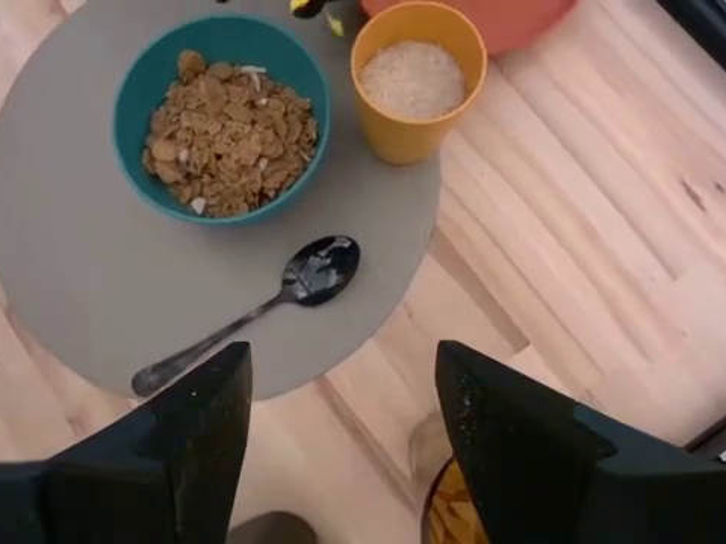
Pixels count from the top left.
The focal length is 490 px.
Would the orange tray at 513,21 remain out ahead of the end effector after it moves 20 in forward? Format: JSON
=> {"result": false}
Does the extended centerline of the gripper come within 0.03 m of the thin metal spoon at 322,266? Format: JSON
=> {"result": false}
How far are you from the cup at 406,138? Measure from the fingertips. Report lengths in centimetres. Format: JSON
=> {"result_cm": 24.4}
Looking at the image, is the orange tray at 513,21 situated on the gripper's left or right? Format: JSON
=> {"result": "right"}
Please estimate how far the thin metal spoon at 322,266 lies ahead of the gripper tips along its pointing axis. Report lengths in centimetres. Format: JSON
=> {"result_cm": 23.7}
